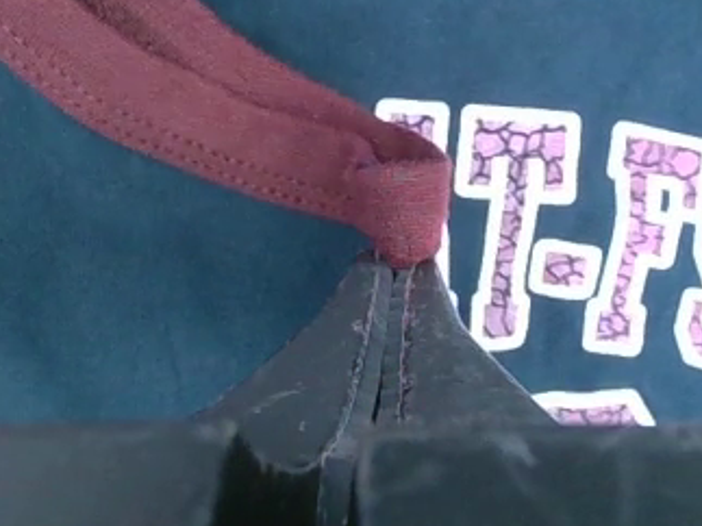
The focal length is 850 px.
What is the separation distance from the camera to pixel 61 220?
0.571ft

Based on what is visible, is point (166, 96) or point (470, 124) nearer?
point (166, 96)

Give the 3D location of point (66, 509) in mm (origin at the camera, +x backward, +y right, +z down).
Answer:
(-35, -11, 9)

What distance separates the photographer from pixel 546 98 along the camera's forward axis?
7.42 inches

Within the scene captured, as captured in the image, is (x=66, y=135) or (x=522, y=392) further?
(x=66, y=135)

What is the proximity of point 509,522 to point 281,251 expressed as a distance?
152mm

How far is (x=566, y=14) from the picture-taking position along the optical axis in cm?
18.2

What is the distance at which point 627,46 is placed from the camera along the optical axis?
188mm

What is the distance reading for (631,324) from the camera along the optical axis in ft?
0.694

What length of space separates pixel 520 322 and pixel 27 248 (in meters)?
0.110

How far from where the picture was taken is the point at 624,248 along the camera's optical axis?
20.4cm

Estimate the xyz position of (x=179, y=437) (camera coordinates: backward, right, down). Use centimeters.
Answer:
(-3.8, -0.7, 0.7)

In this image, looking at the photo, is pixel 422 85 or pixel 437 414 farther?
pixel 422 85

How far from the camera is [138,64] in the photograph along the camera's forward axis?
6.42 inches

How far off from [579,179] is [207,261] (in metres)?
0.087

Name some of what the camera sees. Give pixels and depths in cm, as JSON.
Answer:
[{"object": "maroon strap", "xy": [59, 16], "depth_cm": 15.9}]

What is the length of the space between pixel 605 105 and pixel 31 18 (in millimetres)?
123

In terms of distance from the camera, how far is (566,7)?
7.15 inches
